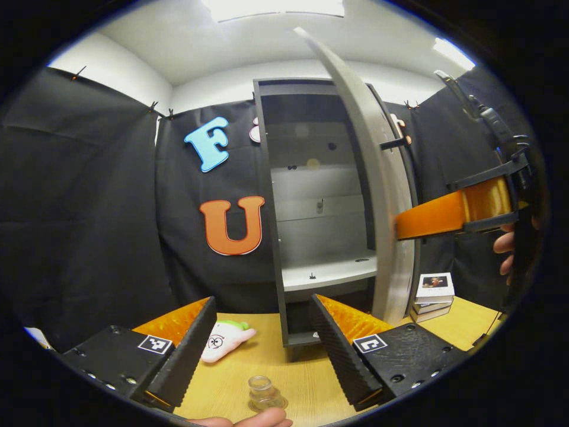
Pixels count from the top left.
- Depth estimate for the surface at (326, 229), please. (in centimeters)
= 65.2
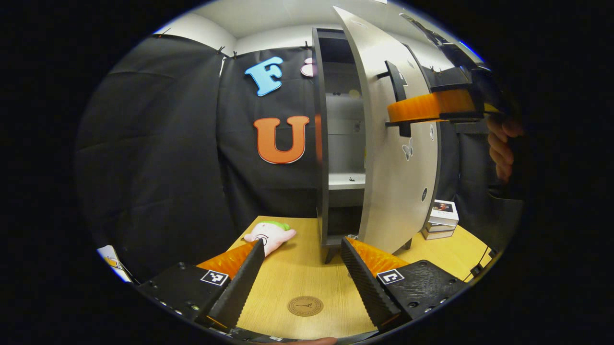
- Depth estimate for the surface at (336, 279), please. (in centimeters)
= 37.0
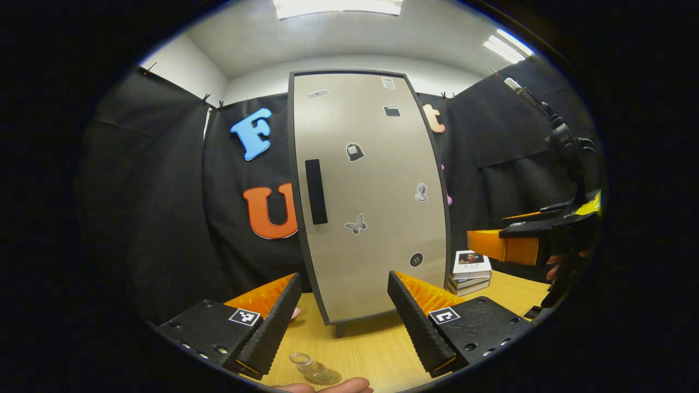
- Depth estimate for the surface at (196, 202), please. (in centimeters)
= 63.8
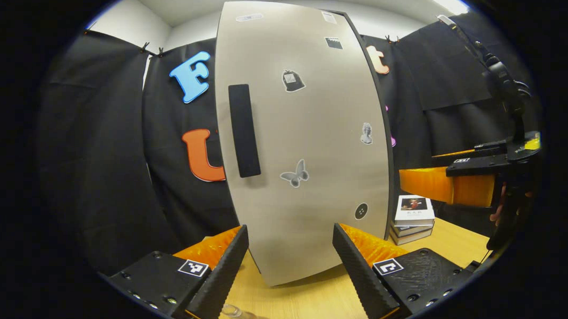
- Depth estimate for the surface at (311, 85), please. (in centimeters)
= 27.5
